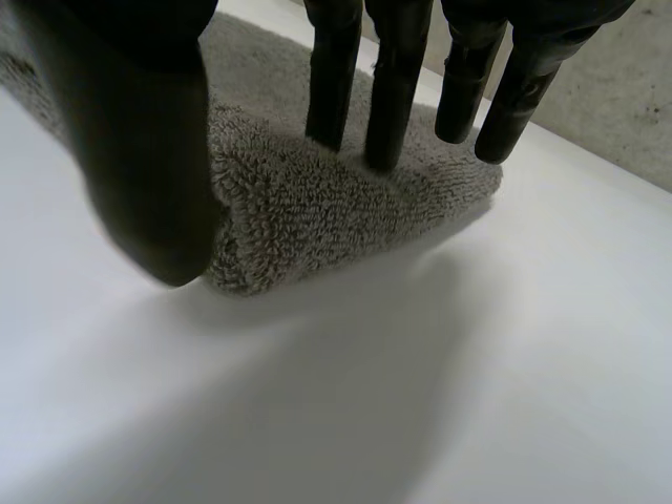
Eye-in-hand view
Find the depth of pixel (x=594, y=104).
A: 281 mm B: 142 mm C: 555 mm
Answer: C: 555 mm
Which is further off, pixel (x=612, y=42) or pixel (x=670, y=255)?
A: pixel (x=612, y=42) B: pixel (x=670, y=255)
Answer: A: pixel (x=612, y=42)
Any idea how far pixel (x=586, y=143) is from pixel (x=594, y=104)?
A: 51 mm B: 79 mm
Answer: A: 51 mm
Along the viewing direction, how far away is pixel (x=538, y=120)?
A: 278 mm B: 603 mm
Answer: B: 603 mm
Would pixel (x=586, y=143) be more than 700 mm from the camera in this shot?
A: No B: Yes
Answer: A: No
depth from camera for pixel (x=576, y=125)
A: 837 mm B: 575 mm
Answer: B: 575 mm
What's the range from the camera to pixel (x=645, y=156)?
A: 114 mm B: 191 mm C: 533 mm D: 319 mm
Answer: C: 533 mm
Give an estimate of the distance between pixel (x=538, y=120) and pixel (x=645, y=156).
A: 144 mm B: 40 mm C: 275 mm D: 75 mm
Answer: A: 144 mm
